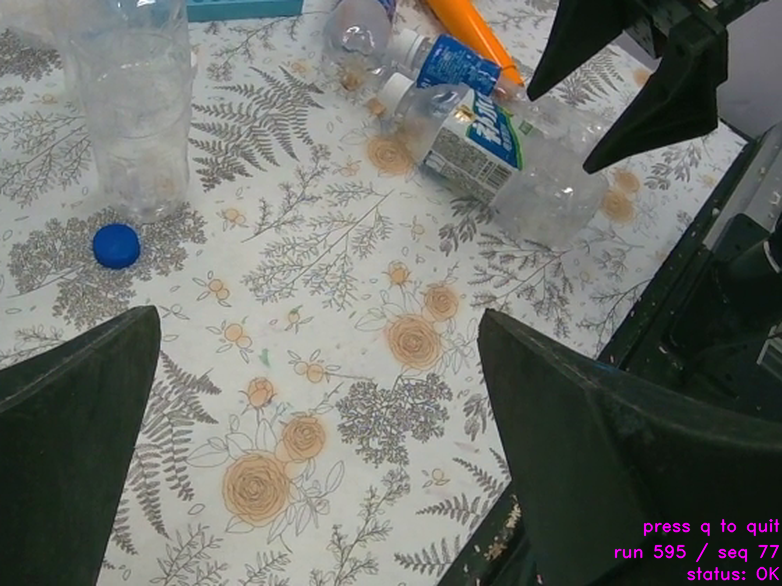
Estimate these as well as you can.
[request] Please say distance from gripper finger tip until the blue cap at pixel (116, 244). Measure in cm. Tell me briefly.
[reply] About 25.9 centimetres.
